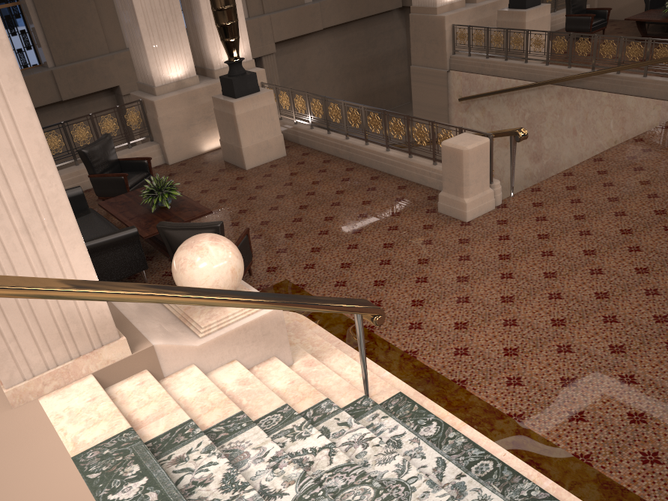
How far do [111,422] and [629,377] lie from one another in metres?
3.56

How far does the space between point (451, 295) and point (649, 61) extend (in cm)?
590

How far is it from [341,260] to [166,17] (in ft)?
17.7

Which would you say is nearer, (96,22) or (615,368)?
(615,368)

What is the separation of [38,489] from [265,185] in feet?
21.0

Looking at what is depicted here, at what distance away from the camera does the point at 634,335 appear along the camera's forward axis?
514cm

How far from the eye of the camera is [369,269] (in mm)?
6636

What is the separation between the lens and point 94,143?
8994 millimetres

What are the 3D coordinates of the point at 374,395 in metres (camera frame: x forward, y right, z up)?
(4.65, 0.29, -1.04)

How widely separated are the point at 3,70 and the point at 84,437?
1856mm

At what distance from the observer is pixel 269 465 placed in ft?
11.1

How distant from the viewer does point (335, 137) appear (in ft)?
31.9

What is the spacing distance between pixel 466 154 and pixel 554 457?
12.2 ft

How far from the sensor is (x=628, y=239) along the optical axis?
652cm

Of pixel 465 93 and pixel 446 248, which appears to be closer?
pixel 446 248

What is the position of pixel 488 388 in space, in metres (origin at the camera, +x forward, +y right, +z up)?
(4.80, 1.14, -1.01)

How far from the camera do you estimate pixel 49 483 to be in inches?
122

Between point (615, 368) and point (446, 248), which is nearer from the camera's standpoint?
point (615, 368)

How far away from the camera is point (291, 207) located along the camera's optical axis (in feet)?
27.3

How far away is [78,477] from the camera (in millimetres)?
3113

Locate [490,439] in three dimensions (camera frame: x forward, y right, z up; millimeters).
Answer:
(4322, 1054, -1265)

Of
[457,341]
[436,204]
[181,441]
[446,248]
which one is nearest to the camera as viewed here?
[181,441]

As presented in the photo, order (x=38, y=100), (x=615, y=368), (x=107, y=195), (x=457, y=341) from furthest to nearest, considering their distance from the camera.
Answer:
(x=38, y=100)
(x=107, y=195)
(x=457, y=341)
(x=615, y=368)
